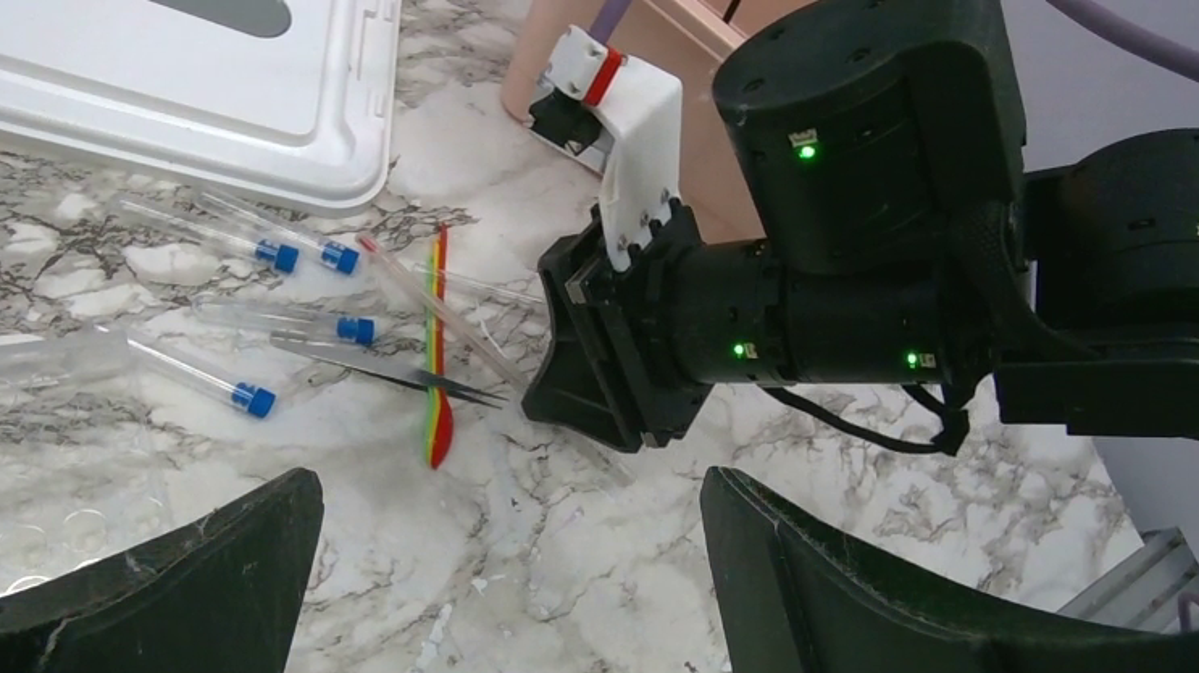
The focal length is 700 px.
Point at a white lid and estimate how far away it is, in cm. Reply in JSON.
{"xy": [121, 79], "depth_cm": 33.4}
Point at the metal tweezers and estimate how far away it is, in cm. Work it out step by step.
Location: (354, 359)
Endpoints: (272, 334), (501, 403)
Span in the image = sqrt((501 - 272)^2 + (403 - 334)^2) = 239 px
Real span: about 12.2 cm
Distance = focal length * real span / span in the image = 700 * 12.2 / 239 = 35.7 cm
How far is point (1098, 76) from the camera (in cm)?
62.2
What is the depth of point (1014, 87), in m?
0.181
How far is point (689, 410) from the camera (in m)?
0.307
